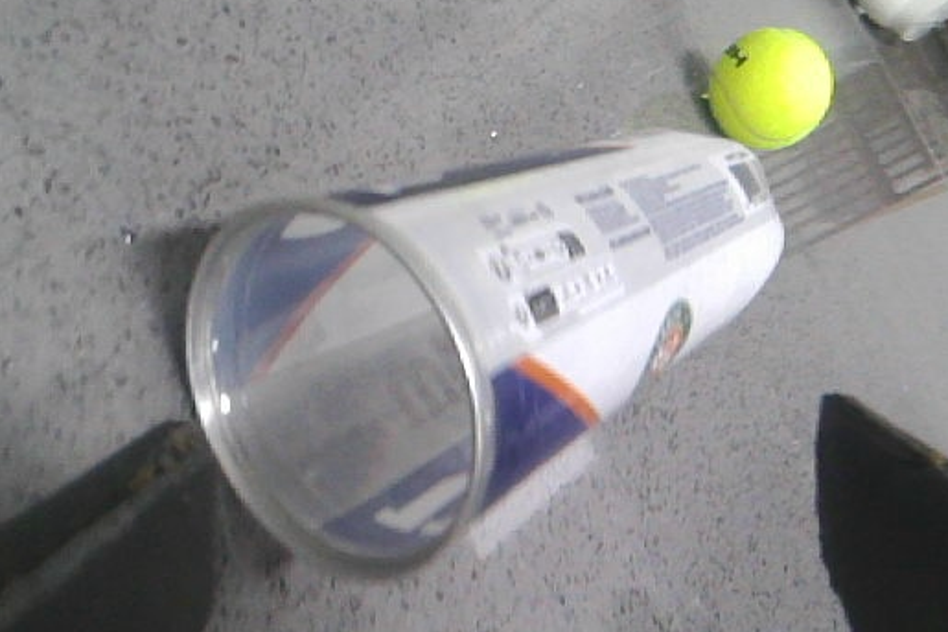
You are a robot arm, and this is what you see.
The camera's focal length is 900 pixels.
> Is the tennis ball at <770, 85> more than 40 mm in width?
Yes
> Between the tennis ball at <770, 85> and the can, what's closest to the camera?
The can
